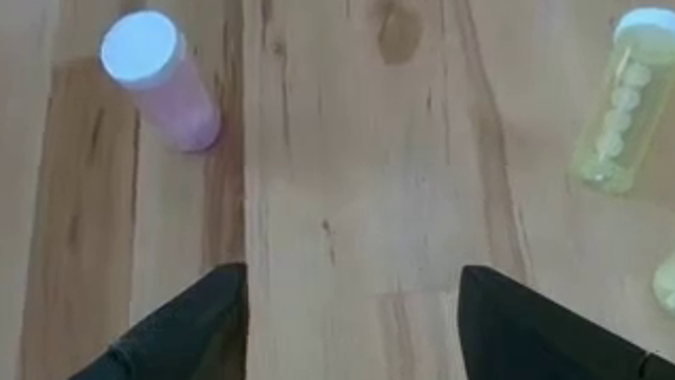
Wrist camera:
Question: Where along the depth axis is pixel column 446, row 300, counting from the camera? Give it in centimetres. Number only.
Answer: 23.5

Question: How much farther than pixel column 223, row 351 is pixel column 211, row 64 from the camera? Give it in centimetres. Number only.
Answer: 20.4

Question: What's the as-the-crow-flies distance from pixel column 211, row 64 to pixel column 115, row 234? Give it in centimetres. Number only.
Answer: 8.0

Question: If I'm looking through this camera, how far away is pixel column 569, row 5? Give it in centimetres. Number only.
Answer: 27.2

Question: Work out how far pixel column 417, row 145 is from the camera's viewpoint. Give it in centimetres. Number only.
Answer: 25.8

Question: Estimate the distance between the camera and pixel column 115, row 234. Give it in centimetres. Number only.
Answer: 26.1

Question: Estimate depth: pixel column 75, row 45. Give it in centimetres. Number only.
Answer: 29.8

Question: Roughly how far is pixel column 569, row 5 from pixel column 446, row 300 in the actual scene? Give it in centimetres. Number only.
Answer: 12.8

